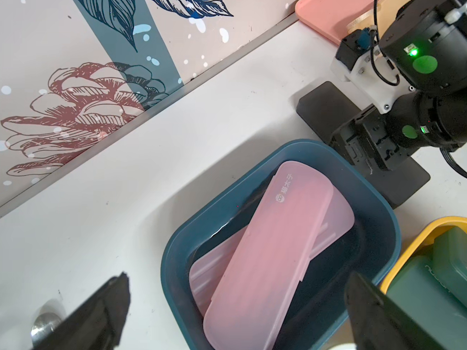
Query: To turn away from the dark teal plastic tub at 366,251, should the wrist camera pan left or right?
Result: Left.
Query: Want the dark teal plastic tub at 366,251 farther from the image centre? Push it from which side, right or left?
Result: Left.
